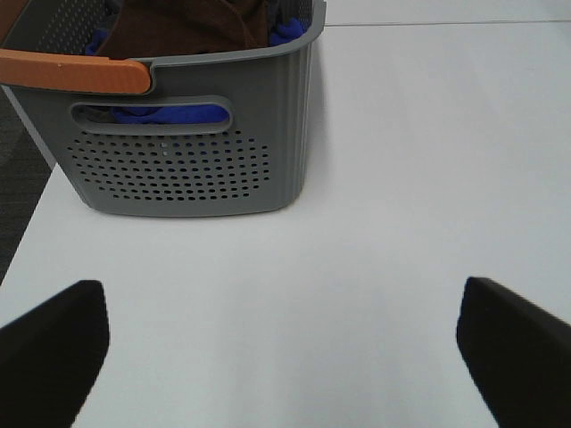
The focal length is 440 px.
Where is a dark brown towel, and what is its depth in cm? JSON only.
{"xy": [192, 27], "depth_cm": 47.6}
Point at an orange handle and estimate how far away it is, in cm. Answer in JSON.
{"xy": [71, 71], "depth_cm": 30.0}
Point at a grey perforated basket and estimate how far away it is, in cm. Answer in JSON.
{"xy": [192, 160], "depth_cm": 37.6}
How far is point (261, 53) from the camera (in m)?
0.30
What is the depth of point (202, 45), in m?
0.48
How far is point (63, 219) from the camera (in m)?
0.45
